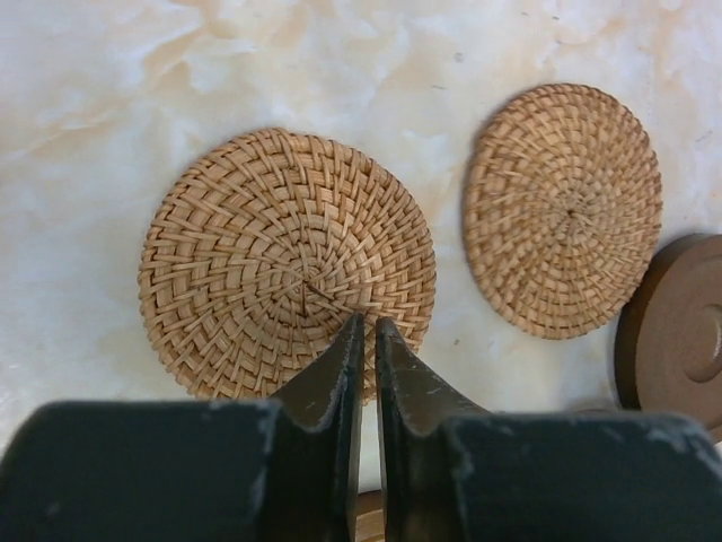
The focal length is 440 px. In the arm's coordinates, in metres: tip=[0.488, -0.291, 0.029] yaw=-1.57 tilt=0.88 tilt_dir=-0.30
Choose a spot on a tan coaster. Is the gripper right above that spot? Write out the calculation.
Tan coaster: at (562, 198)
Where the gripper would land: (362, 324)
Offset right in the image ≈ 0.086 m
Offset up in the image ≈ 0.047 m
Image right, in the arm's axes = (cos(yaw), sin(yaw)) = (cos(-1.57), sin(-1.57)) = (0.001, -1.000)
Image up, in the arm's axes = (-sin(yaw), cos(yaw)) = (1.000, 0.001)
Move = offset right × image right + offset up × image up = 0.086 × (0.001, -1.000) + 0.047 × (1.000, 0.001) = (0.047, -0.086) m
Goal = tip + move = (0.488, -0.291) + (0.047, -0.086) = (0.535, -0.377) m
Distance to move = √(0.047² + (-0.086)²) = 0.098 m
Lined up (within 0.02 m)? 0.098 ≥ 0.02, so no
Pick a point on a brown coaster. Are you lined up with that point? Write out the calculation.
Brown coaster: at (668, 355)
Where the gripper would land: (362, 324)
Offset right in the image ≈ 0.162 m
Offset up in the image ≈ -0.026 m
Image right, in the arm's axes = (cos(yaw), sin(yaw)) = (cos(-1.57), sin(-1.57)) = (0.001, -1.000)
Image up, in the arm's axes = (-sin(yaw), cos(yaw)) = (1.000, 0.001)
Move = offset right × image right + offset up × image up = 0.162 × (0.001, -1.000) + (-0.026) × (1.000, 0.001) = (-0.026, -0.162) m
Goal = tip + move = (0.488, -0.291) + (-0.026, -0.162) = (0.462, -0.453) m
Distance to move = √((-0.026)² + (-0.162)²) = 0.164 m
Lined up (within 0.02 m)? 0.164 ≥ 0.02, so no
